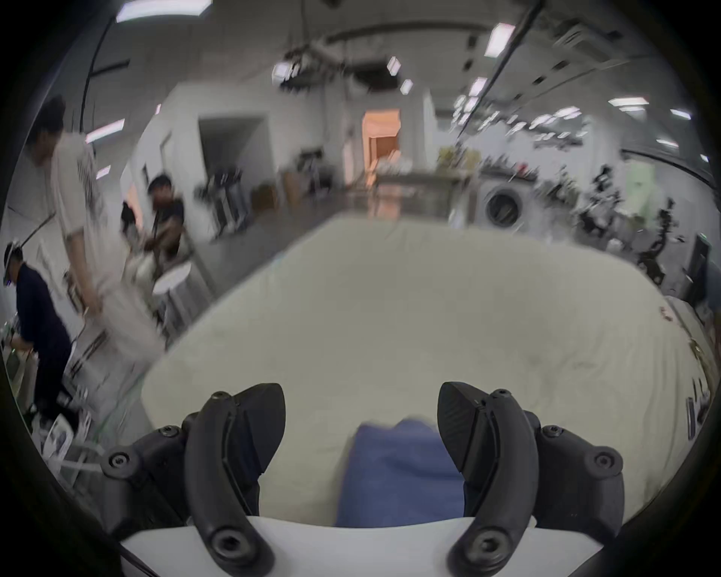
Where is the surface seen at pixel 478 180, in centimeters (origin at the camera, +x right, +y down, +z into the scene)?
(107.0, -98.9, 157.9)

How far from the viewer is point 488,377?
1.002 ft

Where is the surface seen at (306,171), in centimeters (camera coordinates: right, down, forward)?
(-149.3, -324.4, 518.6)

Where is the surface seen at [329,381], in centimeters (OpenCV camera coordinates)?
(-5.3, 15.6, 33.3)

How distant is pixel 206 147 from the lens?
163.83 inches

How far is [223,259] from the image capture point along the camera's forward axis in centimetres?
246.1

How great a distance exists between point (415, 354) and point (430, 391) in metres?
0.080

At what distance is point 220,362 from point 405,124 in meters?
7.124

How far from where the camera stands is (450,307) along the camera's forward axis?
1.517 feet

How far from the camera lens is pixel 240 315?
0.481 meters

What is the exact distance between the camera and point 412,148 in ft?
17.841

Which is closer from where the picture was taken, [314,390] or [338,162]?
[314,390]

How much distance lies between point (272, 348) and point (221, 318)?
200 millimetres

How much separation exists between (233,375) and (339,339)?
221 millimetres

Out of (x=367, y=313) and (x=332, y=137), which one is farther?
(x=332, y=137)

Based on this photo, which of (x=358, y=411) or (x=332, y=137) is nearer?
(x=358, y=411)

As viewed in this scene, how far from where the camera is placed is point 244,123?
11.637 ft

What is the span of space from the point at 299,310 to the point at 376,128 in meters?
7.141

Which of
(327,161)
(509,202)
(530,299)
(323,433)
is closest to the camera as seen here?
(323,433)

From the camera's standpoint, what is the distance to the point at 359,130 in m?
5.562

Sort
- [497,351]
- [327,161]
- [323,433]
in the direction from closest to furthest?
[323,433], [497,351], [327,161]

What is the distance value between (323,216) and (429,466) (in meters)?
3.677

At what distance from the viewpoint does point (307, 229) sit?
2.940 m
